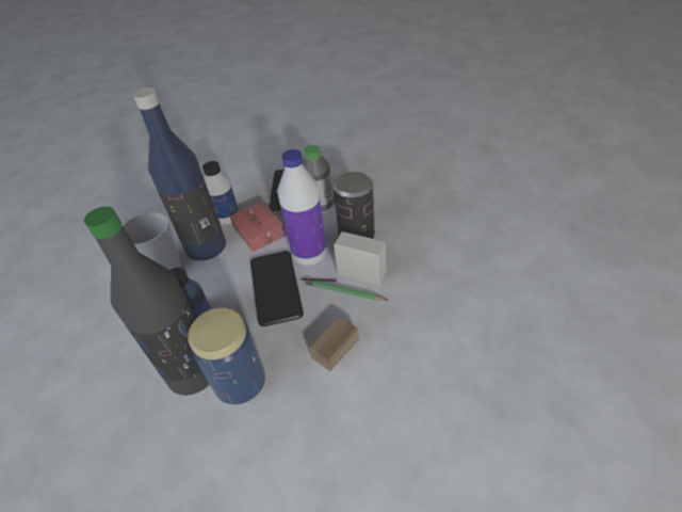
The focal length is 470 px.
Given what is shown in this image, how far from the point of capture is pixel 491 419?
0.596 meters

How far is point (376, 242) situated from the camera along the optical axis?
73.2cm

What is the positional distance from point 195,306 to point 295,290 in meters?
0.166

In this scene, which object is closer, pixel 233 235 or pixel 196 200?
pixel 196 200

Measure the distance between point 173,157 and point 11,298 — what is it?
0.407 meters

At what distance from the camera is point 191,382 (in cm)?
63.3

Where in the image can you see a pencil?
(344, 290)

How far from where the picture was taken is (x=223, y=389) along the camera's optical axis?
602 mm

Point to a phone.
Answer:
(275, 289)

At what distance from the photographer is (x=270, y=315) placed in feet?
2.393

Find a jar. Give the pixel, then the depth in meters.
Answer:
(227, 355), 0.558 meters

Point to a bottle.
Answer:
(148, 304)

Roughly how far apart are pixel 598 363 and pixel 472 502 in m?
0.266

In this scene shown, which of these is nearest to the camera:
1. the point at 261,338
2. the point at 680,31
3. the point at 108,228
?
the point at 108,228

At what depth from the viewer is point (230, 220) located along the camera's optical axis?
897 millimetres

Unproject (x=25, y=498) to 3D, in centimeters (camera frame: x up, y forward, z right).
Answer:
(-29.8, 57.3, -38.9)

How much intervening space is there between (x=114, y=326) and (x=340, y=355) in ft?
1.223

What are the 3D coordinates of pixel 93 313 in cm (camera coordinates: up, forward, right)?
(-9.4, 77.1, -41.0)

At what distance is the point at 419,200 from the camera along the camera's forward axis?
0.906 metres

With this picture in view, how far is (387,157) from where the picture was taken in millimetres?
1013

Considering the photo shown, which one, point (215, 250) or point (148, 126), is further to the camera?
point (215, 250)
